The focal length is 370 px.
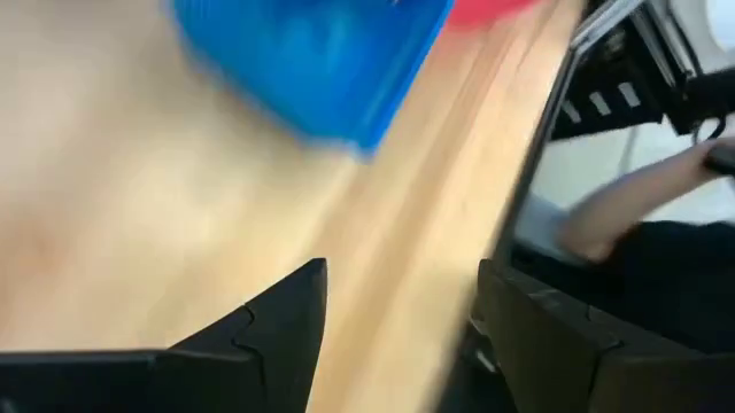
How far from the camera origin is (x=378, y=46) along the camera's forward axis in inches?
9.93

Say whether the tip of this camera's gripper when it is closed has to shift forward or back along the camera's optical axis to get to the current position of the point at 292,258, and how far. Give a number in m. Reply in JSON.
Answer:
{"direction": "forward", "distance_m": 0.103}

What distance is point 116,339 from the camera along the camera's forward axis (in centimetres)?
16.6

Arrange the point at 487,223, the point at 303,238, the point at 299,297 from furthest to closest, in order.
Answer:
the point at 487,223
the point at 303,238
the point at 299,297

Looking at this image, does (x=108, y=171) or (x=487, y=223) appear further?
(x=487, y=223)

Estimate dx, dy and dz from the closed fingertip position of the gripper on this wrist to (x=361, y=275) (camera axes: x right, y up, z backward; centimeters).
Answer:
(-1.6, -2.2, -12.4)

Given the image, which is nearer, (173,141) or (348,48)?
(173,141)

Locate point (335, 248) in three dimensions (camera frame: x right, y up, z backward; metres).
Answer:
(-0.021, -0.023, -0.227)

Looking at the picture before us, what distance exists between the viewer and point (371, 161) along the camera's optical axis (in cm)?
24.8

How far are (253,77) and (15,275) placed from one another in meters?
0.14

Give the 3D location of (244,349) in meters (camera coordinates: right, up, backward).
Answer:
(-0.020, -0.022, -0.057)

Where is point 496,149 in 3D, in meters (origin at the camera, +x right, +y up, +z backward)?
(0.107, 0.051, -0.316)

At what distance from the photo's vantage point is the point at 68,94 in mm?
166

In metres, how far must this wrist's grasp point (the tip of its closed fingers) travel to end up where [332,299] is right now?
0.12

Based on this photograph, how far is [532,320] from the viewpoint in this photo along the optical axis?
77mm

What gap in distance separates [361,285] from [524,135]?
0.21 m

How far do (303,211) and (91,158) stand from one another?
105mm

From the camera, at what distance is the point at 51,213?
0.16m

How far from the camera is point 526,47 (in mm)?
355

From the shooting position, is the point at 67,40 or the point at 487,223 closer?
the point at 67,40

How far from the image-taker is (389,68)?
226mm

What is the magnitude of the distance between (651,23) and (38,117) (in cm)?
61.5

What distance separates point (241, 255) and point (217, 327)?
140 mm

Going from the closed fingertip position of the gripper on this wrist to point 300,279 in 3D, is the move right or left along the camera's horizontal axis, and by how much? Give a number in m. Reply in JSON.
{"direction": "left", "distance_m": 0.027}

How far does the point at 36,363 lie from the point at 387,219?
0.720 ft

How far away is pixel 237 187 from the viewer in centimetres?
20.1

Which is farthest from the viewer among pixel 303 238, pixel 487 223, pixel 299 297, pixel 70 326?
pixel 487 223
